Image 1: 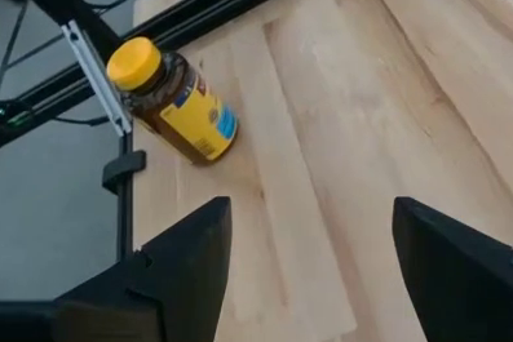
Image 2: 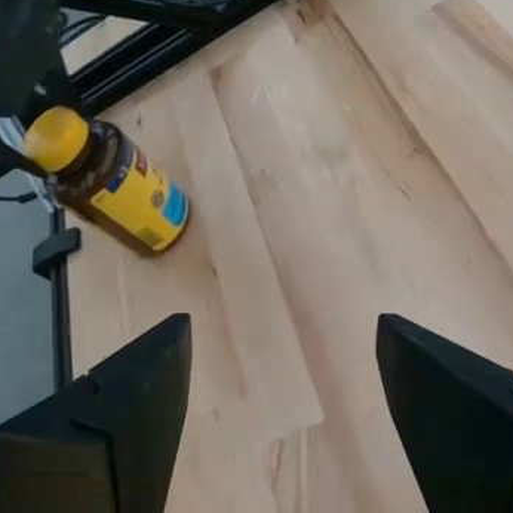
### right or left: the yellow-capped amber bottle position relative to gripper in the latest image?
Left

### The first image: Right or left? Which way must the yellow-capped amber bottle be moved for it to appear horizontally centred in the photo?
Right

